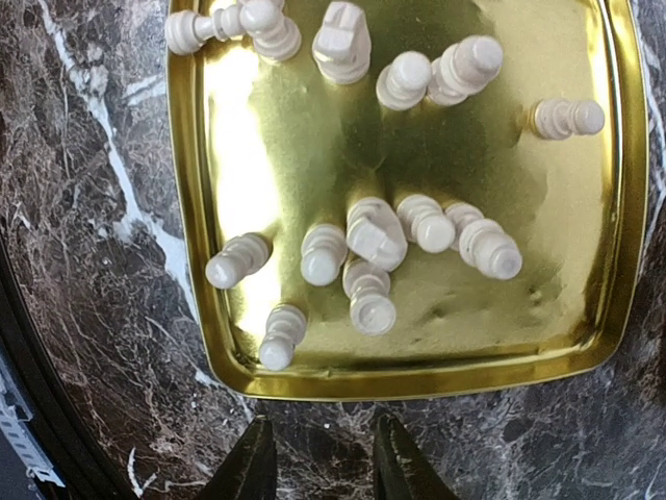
Q1. Alignment to the gold tray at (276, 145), two components please: lateral and vertical. [millimetres]
A1. 17 to the left; 69 up

Q2. fingertips to the gold tray, forward component along the approach axis only (millimetres)? Just the number.
A2. 60

